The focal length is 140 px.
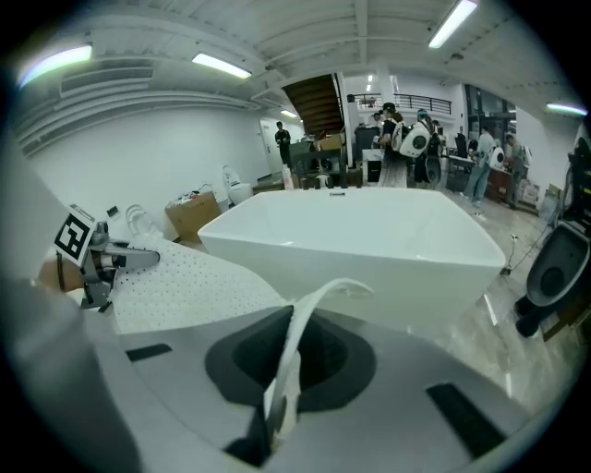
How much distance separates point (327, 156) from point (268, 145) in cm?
283.0

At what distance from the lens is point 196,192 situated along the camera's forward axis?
2.15 meters

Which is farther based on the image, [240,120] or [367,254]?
[240,120]

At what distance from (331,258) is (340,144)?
10.889 feet

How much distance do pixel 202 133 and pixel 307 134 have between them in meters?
3.21

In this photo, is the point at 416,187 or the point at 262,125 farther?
the point at 262,125

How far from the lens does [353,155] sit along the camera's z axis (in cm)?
304.8

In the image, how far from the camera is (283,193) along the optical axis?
1.13 m

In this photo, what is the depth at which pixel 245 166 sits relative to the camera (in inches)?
145.66

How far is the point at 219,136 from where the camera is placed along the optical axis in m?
2.72

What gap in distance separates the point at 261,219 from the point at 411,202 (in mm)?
1169

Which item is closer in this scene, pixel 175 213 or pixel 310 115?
pixel 175 213

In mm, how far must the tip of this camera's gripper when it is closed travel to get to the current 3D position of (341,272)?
406

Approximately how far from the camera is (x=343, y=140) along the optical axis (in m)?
2.96

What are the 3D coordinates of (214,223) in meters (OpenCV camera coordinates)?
(-0.550, -0.092, 0.837)

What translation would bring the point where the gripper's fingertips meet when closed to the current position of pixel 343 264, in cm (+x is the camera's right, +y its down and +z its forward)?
(16.1, 4.0, 34.3)

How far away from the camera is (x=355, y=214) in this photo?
0.91 m

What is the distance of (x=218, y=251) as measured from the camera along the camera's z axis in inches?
29.95

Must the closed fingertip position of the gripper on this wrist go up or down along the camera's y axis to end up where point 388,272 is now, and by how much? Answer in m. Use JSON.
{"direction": "down", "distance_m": 0.058}

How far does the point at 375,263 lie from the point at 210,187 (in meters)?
3.21

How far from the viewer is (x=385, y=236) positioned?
2.861 feet

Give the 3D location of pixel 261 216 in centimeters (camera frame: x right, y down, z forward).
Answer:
(-33.3, -18.7, 124.6)

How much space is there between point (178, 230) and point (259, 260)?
8.182ft

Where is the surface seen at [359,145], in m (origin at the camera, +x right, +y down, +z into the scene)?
(1.489, -2.216, 2.853)

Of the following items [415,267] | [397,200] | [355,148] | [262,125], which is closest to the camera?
[415,267]

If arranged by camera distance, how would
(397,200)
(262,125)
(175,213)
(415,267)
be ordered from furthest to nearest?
1. (262,125)
2. (175,213)
3. (397,200)
4. (415,267)

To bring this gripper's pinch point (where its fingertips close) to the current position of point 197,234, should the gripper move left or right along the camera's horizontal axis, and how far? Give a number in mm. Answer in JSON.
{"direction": "left", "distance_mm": 1554}
